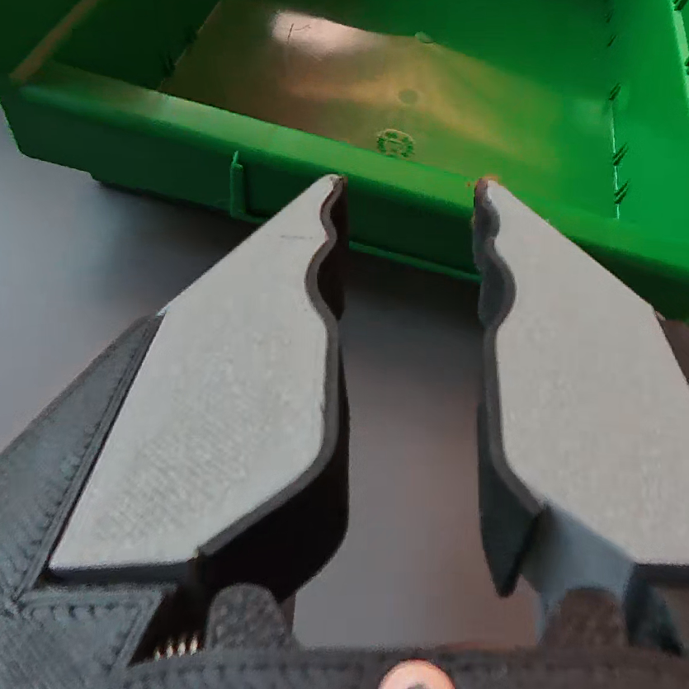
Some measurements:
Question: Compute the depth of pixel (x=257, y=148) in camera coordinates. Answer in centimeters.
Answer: 17.2 centimeters

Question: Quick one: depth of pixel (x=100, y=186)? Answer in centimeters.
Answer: 22.3 centimeters

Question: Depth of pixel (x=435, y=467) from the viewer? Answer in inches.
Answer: 7.4 inches

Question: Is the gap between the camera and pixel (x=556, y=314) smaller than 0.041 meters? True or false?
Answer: false

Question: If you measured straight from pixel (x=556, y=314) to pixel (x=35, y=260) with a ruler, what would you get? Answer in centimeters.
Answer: 16.6 centimeters

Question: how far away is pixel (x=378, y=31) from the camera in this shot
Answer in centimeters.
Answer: 28.7 centimeters

